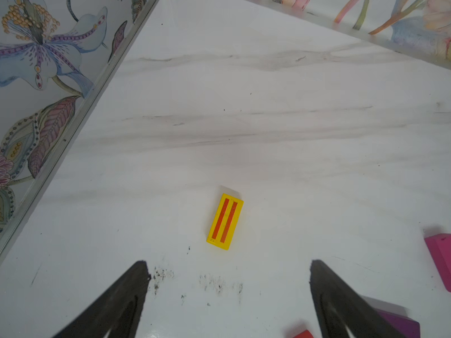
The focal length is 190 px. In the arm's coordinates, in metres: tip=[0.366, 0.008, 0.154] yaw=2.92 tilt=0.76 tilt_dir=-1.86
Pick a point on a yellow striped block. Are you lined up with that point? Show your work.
Yellow striped block: pixel (225, 221)
Going straight down, the gripper lands at: (223, 244)
Gap right in the picture ≈ 0.002 m
Gap up in the picture ≈ 0.025 m
Picture right, in the arm's axes = (cos(yaw), sin(yaw)) = (cos(2.92), sin(2.92)) = (-0.976, 0.220)
Picture up, in the arm's axes = (-sin(yaw), cos(yaw)) = (-0.220, -0.976)
Move = gap right × picture right + gap up × picture up = 0.002 × (-0.976, 0.220) + 0.025 × (-0.220, -0.976) = (-0.007, -0.024) m
Target = tip + move = (0.366, 0.008) + (-0.007, -0.024) = (0.359, -0.016) m
Distance to move = √((-0.007)² + (-0.024)²) = 0.025 m
Lined up (within 0.02 m)? 0.025 ≥ 0.02, so no
